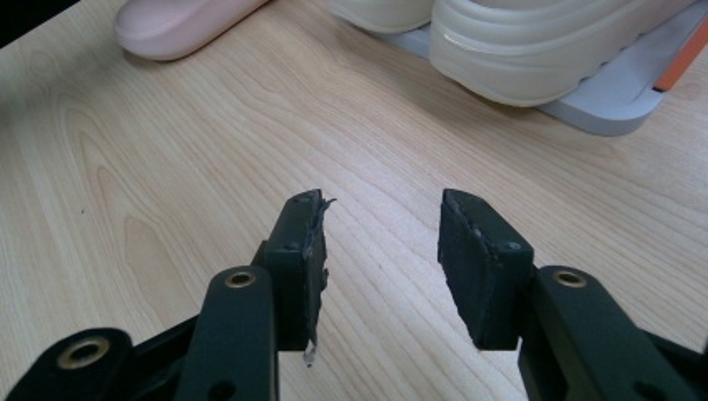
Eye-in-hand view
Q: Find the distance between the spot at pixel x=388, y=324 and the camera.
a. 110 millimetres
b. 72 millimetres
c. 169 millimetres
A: c. 169 millimetres
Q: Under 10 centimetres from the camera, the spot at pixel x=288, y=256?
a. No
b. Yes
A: b. Yes
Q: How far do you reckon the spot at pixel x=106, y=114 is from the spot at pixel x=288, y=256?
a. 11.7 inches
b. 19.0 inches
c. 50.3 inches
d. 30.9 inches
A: a. 11.7 inches
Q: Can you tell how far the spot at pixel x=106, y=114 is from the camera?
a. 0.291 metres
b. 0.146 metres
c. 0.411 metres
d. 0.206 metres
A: a. 0.291 metres
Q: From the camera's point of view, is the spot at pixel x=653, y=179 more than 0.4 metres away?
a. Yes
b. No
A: b. No
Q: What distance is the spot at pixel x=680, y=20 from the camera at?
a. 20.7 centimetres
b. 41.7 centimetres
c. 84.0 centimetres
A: a. 20.7 centimetres
